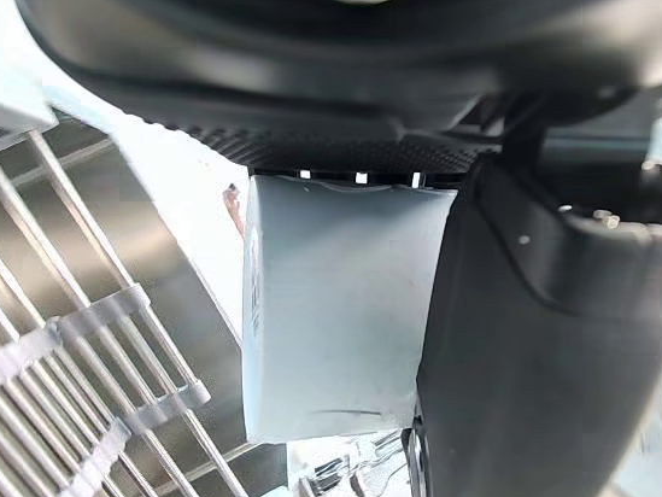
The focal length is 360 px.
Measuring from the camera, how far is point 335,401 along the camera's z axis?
3.07 inches

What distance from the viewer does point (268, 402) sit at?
0.079 meters

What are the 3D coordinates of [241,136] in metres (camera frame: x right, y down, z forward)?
(-0.015, -0.019, 0.064)

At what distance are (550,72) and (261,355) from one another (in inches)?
2.73

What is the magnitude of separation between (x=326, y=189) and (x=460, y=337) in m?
0.045

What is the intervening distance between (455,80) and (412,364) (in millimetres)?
57

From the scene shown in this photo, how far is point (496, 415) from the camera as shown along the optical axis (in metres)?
0.050

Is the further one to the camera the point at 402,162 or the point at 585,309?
the point at 402,162

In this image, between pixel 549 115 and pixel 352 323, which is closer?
pixel 549 115

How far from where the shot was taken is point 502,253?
0.151 feet

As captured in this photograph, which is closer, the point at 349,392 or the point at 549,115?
the point at 549,115

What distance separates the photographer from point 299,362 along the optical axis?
0.077 meters

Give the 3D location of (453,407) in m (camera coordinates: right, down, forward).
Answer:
(0.021, 0.026, 0.056)

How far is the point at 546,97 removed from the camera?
4.3 cm

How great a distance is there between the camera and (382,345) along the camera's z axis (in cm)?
7.6

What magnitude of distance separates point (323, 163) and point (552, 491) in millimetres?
71

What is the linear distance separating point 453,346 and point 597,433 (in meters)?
0.023

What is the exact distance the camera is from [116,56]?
4.6 cm

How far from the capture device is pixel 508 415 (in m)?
0.049

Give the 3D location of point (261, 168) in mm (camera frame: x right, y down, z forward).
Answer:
(-15, -17, 82)
